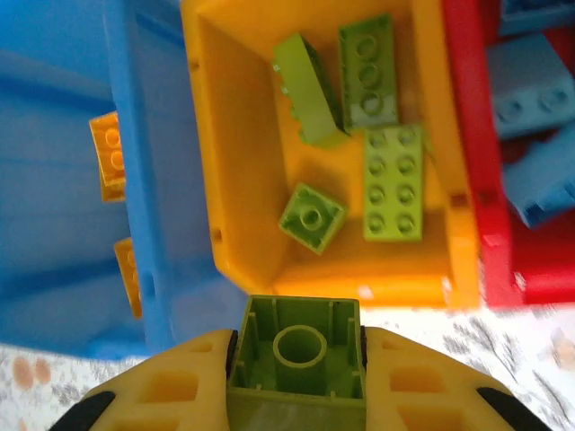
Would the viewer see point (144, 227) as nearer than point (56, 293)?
Yes

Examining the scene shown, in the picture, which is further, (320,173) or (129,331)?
(129,331)

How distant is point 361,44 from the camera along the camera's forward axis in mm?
206

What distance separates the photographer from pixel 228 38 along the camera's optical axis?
0.201 m

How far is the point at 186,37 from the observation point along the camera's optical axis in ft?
0.590

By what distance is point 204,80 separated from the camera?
0.589 ft

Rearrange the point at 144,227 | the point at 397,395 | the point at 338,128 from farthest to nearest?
1. the point at 338,128
2. the point at 144,227
3. the point at 397,395

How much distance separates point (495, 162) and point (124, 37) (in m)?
0.162

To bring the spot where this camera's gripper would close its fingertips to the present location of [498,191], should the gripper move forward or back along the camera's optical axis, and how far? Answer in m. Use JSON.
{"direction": "forward", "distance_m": 0.032}

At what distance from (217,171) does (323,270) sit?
84mm

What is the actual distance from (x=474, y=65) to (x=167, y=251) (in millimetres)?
145

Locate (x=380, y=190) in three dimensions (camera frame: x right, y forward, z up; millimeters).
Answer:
(51, 196, 14)

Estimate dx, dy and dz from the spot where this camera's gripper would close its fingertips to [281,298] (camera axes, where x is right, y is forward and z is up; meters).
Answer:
(-0.004, 0.008, 0.012)

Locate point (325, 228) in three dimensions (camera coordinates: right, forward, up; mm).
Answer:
(22, 214, -8)

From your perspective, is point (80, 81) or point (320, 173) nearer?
point (320, 173)

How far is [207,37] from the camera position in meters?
0.184

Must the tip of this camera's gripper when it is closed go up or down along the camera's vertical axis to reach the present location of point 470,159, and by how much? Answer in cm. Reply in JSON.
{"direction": "up", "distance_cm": 5.6}

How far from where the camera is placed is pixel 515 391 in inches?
2.38

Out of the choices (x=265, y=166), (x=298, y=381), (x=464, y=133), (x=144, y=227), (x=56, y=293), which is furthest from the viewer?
(x=56, y=293)

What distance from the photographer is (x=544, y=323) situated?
187mm

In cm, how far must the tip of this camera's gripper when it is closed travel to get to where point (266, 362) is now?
1.0

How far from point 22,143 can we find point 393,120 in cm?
24.7

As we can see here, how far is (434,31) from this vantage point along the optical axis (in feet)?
0.433

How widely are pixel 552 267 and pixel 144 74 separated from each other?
20.0 cm

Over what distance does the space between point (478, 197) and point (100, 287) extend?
0.271m

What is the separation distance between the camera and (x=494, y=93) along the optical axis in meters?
0.158

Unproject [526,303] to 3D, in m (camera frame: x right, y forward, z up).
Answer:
(0.108, 0.159, -0.041)
